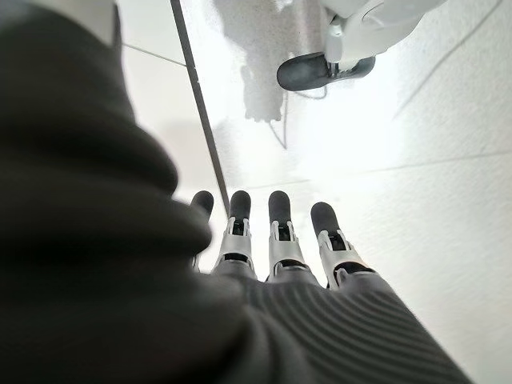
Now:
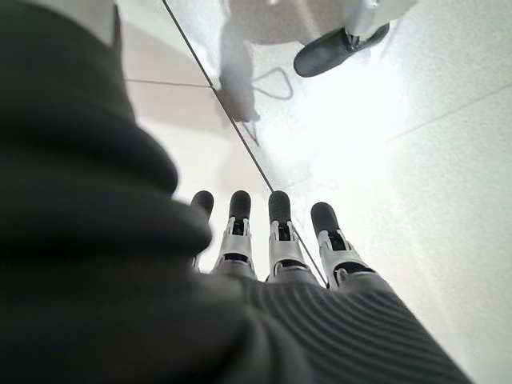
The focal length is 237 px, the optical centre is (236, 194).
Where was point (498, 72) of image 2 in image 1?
[462, 141]
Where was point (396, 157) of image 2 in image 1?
[345, 193]
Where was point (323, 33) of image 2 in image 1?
[312, 51]
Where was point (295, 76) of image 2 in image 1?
[276, 84]
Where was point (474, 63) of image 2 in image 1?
[442, 126]
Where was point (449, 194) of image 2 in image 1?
[382, 242]
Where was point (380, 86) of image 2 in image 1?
[350, 121]
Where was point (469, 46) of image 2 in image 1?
[443, 107]
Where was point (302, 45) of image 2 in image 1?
[290, 55]
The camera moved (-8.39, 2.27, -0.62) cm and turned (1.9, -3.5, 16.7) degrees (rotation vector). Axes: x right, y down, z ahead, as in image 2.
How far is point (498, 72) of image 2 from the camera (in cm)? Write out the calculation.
In image 1: (462, 141)
Lens distortion: too large to triangulate
Estimated depth ≈ 42.7 cm
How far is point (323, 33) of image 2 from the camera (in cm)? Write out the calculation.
In image 1: (312, 51)
Lens distortion: small
Without the rotation = (312, 51) rotated by (-1.9, 3.5, -16.7) degrees = (283, 42)
Shift in x = 283 - 323 = -40 px
Pixels from centre = 283 - 236 = 47 px
Depth = (focal length × move right - pixels from centre × move ahead) / shift = (237 × (-8.39) - 47 × (-0.62)) / (-40) = (-1988.43 - (-29.14)) / (-40) = -1959.29 / (-40) = 49.0 cm
